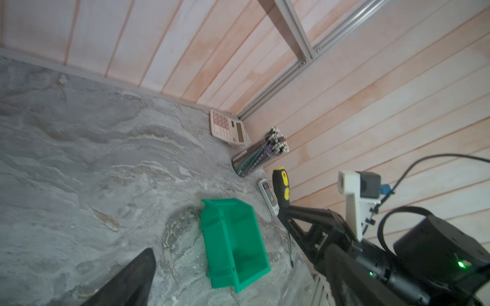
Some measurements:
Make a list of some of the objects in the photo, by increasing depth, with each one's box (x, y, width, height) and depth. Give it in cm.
1. green plastic bin: [200, 198, 71, 95]; 44.0 cm
2. pen holder: [231, 127, 58, 50]; 52.1 cm
3. white calculator: [210, 110, 35, 35]; 64.6 cm

